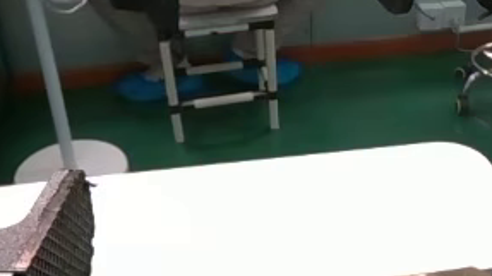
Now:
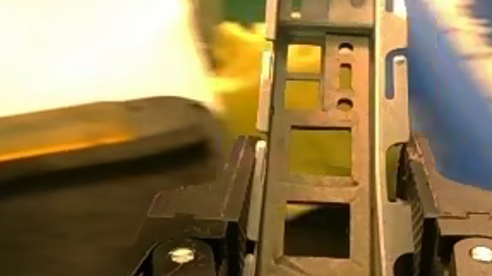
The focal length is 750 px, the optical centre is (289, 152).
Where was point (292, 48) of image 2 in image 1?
moved
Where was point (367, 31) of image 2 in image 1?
moved
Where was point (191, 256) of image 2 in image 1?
on the gripper
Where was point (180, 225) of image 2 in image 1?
on the gripper
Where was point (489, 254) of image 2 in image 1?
on the gripper
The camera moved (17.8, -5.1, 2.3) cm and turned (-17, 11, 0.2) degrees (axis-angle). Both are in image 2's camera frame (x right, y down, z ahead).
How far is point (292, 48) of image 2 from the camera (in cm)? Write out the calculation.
In image 1: it moved, so can't triangulate
Estimated depth ~ 16.1 cm
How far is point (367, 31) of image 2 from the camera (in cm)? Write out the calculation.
In image 1: it moved, so can't triangulate
Estimated depth ~ 15.9 cm
